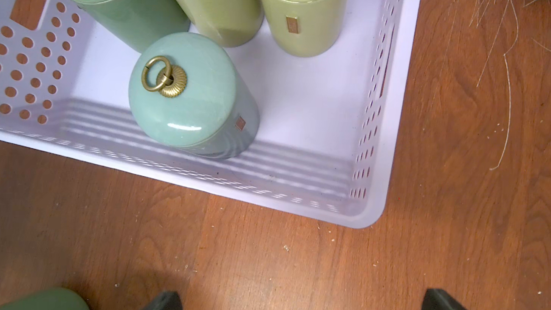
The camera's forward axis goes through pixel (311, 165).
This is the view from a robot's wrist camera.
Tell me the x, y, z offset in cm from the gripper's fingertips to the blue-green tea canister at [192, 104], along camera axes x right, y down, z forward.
(-7.7, -8.7, 7.7)

